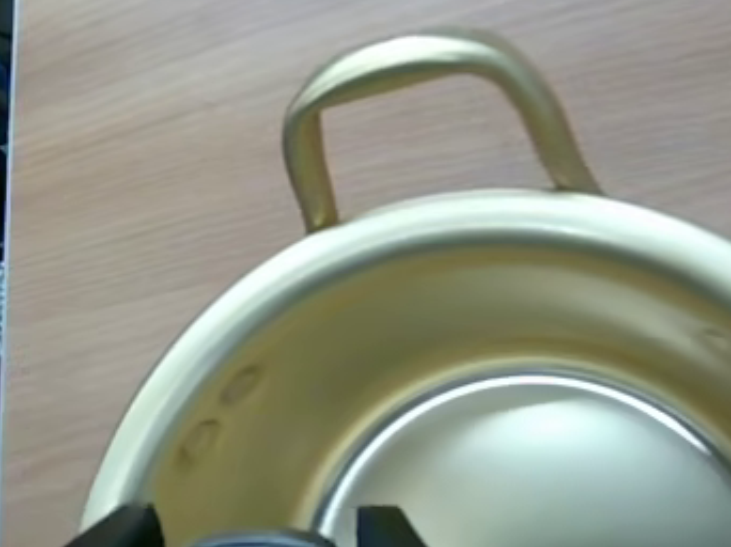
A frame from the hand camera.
Q: The spot at pixel [140, 518] and the spot at pixel [616, 462]: which one is nearer to the camera?
A: the spot at pixel [140, 518]
Q: Using depth, how far is the spot at pixel [140, 518] from the spot at pixel [437, 114] in inches?
A: 6.6 inches
Q: I'm trying to figure out if the spot at pixel [28, 475] or the spot at pixel [460, 541] is closer to the camera. Which?
A: the spot at pixel [460, 541]
Q: Please determine how far apart the spot at pixel [460, 541] and the spot at pixel [650, 18] are. I need it in inches.
A: 5.8 inches
Q: Taking 17 inches as the threshold, is the spot at pixel [437, 114] beyond it from the camera? (Y/N)
A: N
Q: Does the spot at pixel [41, 396] lie beyond 6 inches of the camera? (Y/N)
A: Y
